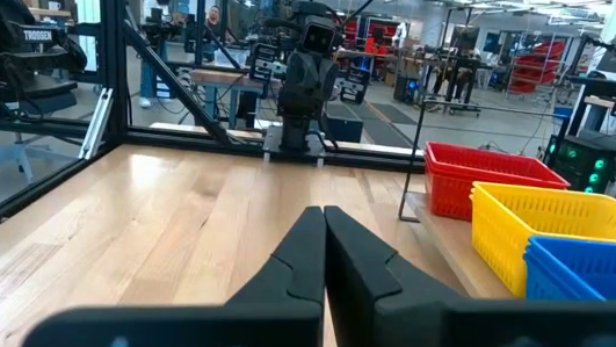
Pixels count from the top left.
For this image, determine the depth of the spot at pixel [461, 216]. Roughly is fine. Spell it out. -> forty-eight centimetres
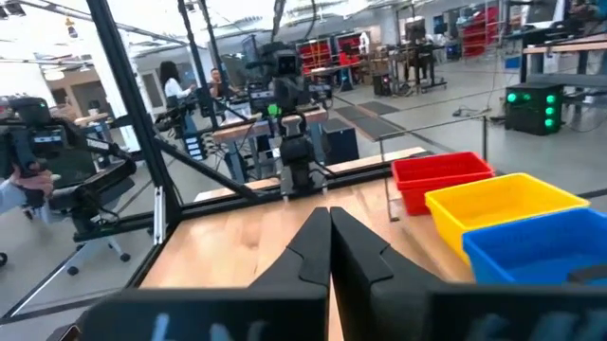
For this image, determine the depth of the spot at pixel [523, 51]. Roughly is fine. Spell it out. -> three hundred forty-seven centimetres
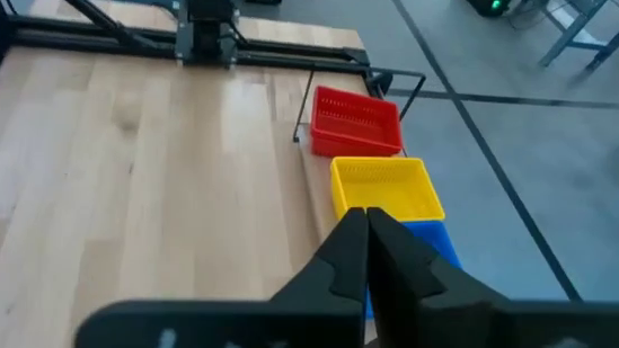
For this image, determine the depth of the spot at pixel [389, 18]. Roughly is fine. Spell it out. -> two hundred ninety-six centimetres
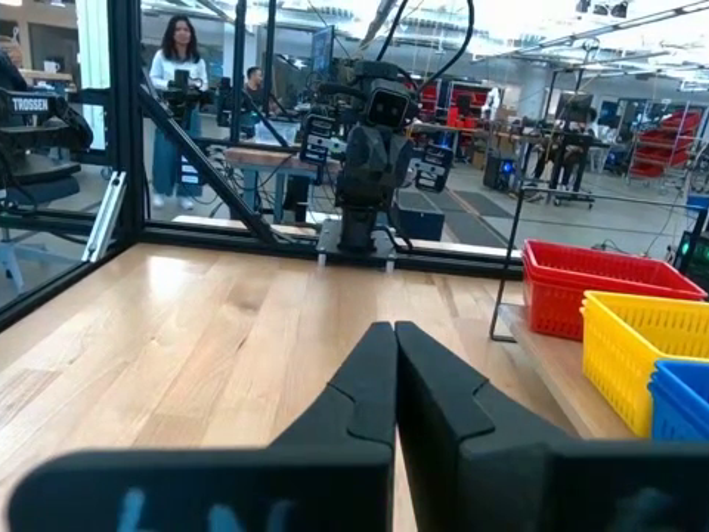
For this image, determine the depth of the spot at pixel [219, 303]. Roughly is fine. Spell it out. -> fifty-eight centimetres
